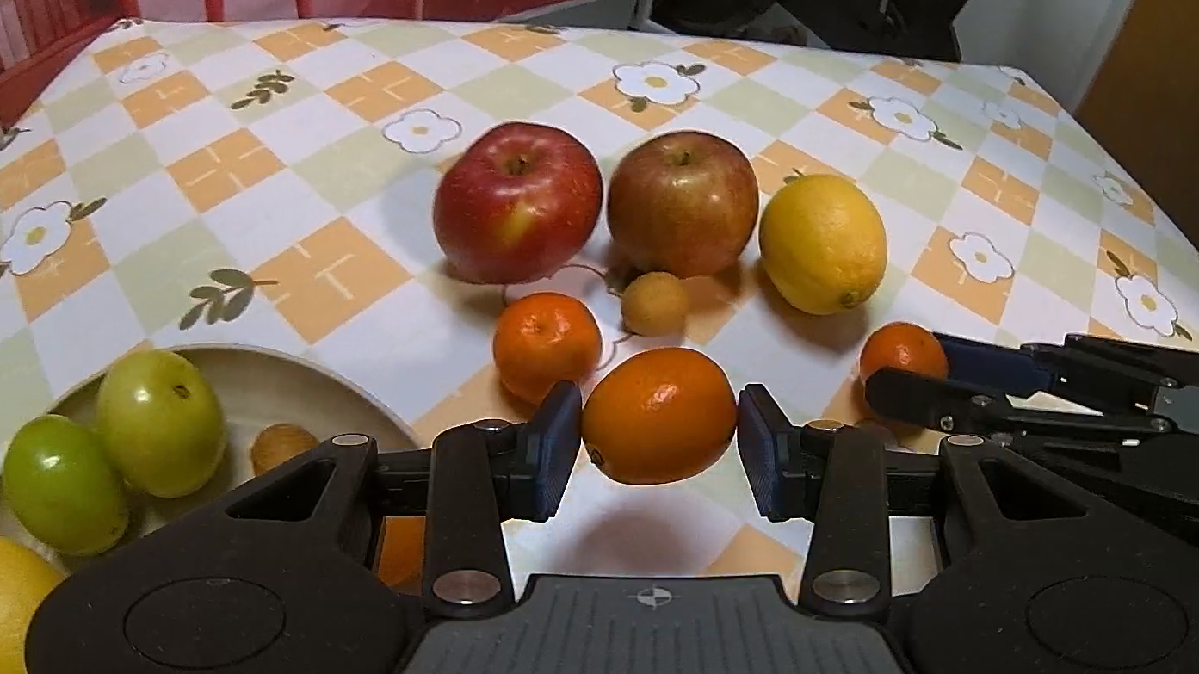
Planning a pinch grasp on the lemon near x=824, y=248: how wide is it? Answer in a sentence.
A gripper closing on the lemon near x=824, y=248 needs an opening of about 53 mm.

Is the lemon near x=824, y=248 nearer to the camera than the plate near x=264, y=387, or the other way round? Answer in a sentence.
Looking at the plate near x=264, y=387 and the lemon near x=824, y=248, the camera sits closer to the plate.

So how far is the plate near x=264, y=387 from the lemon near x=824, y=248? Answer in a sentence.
A string stretched from the plate near x=264, y=387 to the lemon near x=824, y=248 would measure 216 mm.

